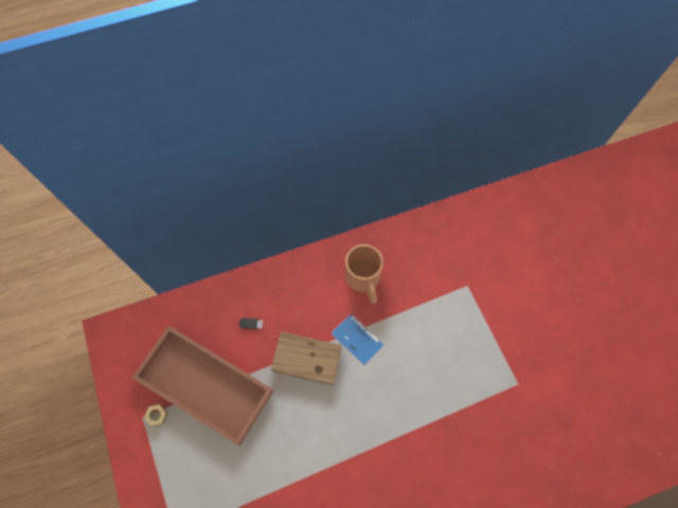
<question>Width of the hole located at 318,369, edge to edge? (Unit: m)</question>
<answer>around 0.015 m</answer>
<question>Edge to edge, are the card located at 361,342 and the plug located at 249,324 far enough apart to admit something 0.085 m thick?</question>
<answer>yes</answer>
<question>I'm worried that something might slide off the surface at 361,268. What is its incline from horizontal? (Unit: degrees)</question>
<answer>around 0°</answer>
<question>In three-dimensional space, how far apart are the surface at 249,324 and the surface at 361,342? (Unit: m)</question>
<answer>around 0.212 m</answer>
